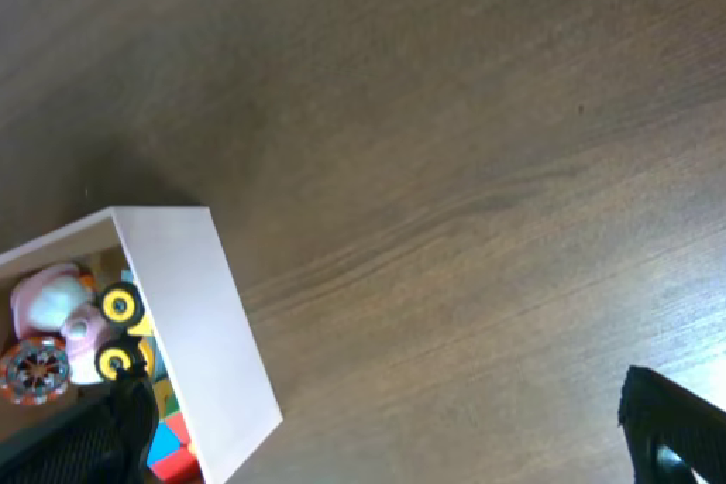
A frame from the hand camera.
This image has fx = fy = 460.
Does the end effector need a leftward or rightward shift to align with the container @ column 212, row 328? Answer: left
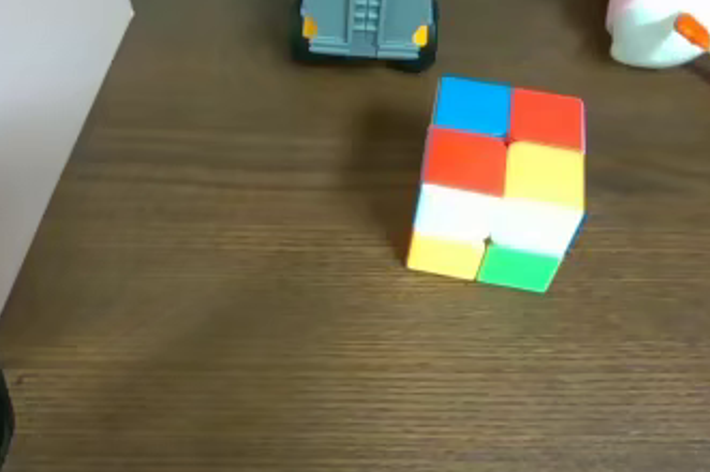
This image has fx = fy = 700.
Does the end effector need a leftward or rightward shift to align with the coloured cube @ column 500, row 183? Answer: right
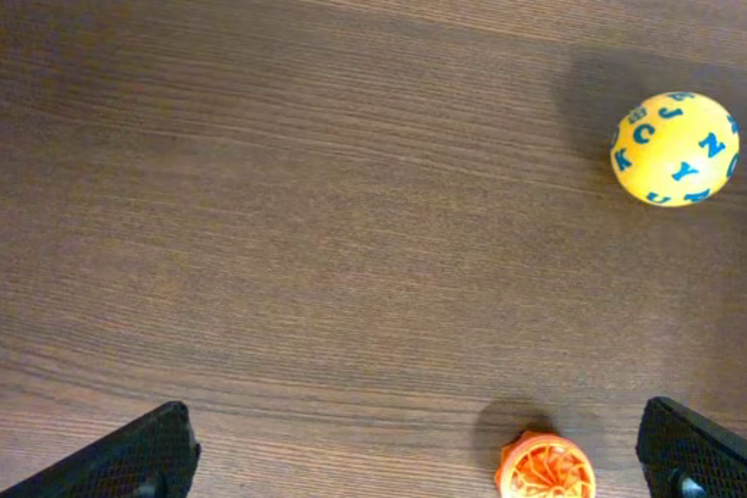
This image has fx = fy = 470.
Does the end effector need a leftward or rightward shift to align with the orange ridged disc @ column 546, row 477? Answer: right
